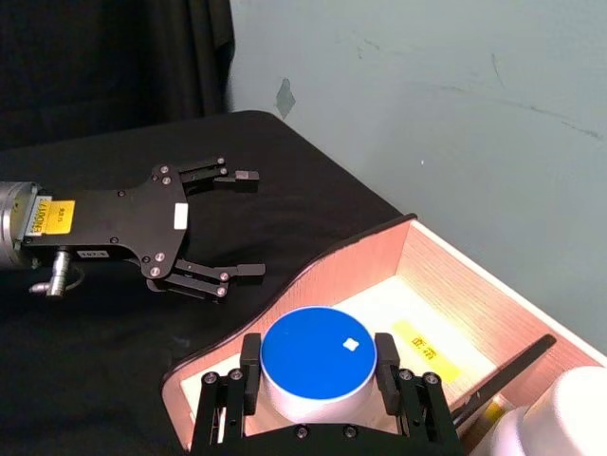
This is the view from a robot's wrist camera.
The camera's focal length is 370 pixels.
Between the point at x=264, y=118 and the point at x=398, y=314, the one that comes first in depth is the point at x=398, y=314.
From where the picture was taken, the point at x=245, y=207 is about 20 inches away.
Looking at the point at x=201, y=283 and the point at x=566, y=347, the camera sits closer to the point at x=566, y=347.
